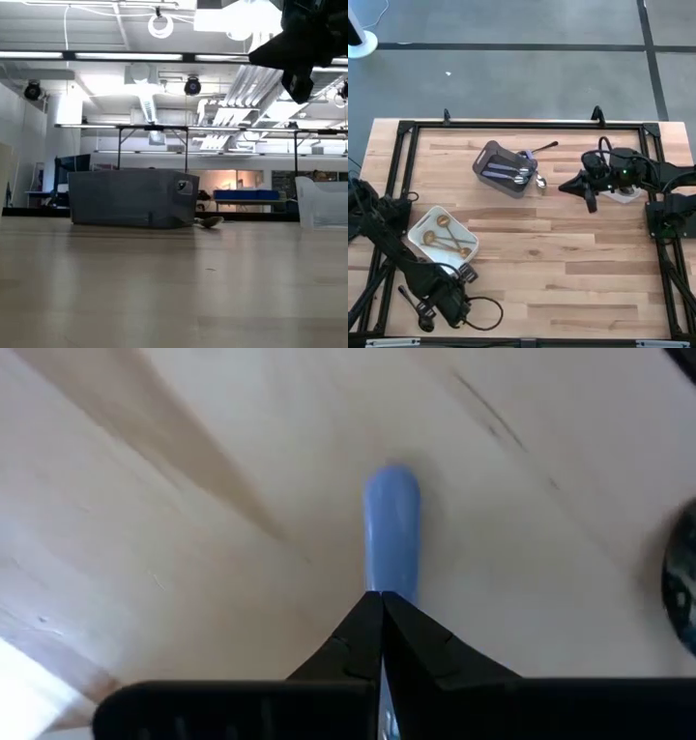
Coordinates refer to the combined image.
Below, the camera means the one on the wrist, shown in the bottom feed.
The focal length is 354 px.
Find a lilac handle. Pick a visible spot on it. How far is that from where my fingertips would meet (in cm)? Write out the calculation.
Where the fingertips would meet: at (383, 608), depth: about 11.0 cm
Lilac handle: at (391, 528), depth: about 11.7 cm
Forward = object depth - fingertip depth = 11.7 - 11.0 = 0.7 cm
Right of the fingertips: about 0.4 cm
Down from the fingertips: about -2.5 cm
Distance = sqrt(forward^2 + right^2 + down^2) = sqrt(0.7^2 + 0.4^2 + (-2.5)^2) = 2.6 cm
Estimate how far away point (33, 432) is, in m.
0.118
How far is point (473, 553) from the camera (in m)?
0.122
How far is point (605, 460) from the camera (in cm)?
11.3
